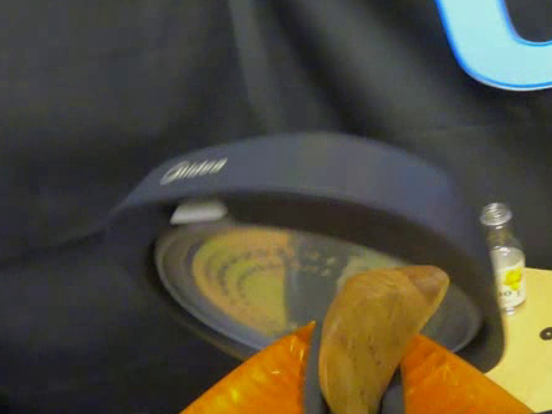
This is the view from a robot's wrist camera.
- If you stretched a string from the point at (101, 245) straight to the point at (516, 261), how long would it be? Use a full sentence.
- The real-world distance between the point at (101, 245) and the point at (516, 261) is approximately 91.5 centimeters.
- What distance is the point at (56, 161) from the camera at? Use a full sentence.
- From the viewpoint of this photo, the point at (56, 161) is 86.3 centimeters away.
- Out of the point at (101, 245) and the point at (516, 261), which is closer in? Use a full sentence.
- In this photo, of the point at (101, 245) and the point at (516, 261), the one closer to the camera is the point at (516, 261).
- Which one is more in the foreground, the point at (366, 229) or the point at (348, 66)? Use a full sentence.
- Checking the point at (366, 229) against the point at (348, 66), the one with less depth is the point at (366, 229).
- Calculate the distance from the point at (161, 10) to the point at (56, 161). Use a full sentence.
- The direct distance between the point at (161, 10) and the point at (56, 161) works out to 49.8 centimeters.
